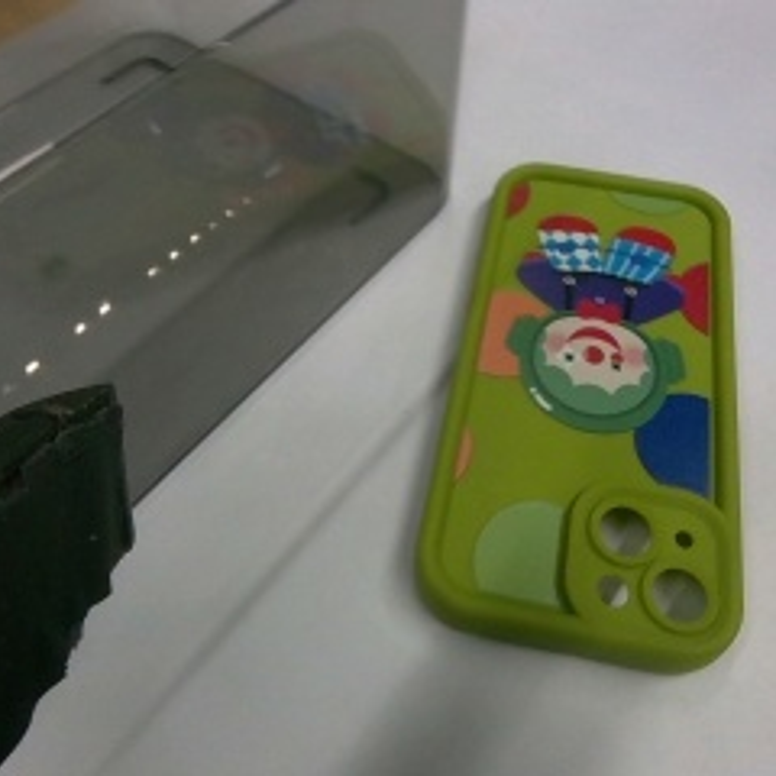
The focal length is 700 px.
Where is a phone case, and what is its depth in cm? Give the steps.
Position in the image: (580, 525)
Edge pixels: (454, 392), (735, 439)
Span in the image = sqrt((735 - 454)**2 + (439 - 392)**2) = 285 px
Real span ~ 7.3 cm
Depth = focal length * real span / span in the image = 700 * 7.3 / 285 = 17.9 cm
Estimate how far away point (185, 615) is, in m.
0.167
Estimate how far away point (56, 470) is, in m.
0.069
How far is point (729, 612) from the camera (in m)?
0.156
